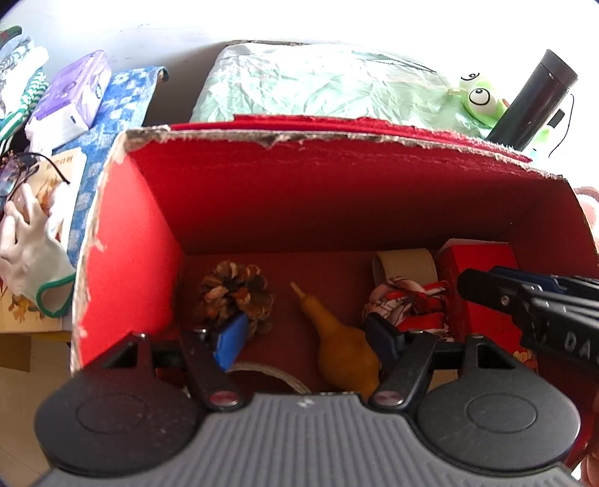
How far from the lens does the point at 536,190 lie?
0.162 m

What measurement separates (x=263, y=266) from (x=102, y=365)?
0.507 ft

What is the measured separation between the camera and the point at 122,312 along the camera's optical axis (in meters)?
0.097

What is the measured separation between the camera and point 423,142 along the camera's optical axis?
0.120m

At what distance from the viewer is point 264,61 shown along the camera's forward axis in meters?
0.345

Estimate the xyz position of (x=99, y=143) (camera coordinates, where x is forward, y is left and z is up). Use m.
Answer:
(0.258, 0.265, 0.134)

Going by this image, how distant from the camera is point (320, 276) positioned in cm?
21.7

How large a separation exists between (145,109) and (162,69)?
121 millimetres

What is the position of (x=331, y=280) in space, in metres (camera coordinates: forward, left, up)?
(0.217, -0.017, -0.024)

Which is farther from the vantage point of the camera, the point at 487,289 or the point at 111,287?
the point at 487,289

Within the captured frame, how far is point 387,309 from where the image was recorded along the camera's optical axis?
0.601 feet

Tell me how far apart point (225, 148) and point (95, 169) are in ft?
0.848

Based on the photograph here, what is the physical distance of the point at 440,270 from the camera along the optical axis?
0.213 m

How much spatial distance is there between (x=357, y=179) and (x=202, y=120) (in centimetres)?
23.6

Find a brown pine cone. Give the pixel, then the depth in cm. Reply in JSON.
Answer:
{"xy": [236, 296], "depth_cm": 16.6}

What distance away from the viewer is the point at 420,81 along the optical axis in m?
0.404

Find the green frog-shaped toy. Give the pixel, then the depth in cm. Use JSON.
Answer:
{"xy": [481, 101], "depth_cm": 34.2}

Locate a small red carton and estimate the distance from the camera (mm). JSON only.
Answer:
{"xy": [479, 256], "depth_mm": 208}

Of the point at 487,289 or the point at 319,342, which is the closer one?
the point at 487,289

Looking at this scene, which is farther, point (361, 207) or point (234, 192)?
point (361, 207)
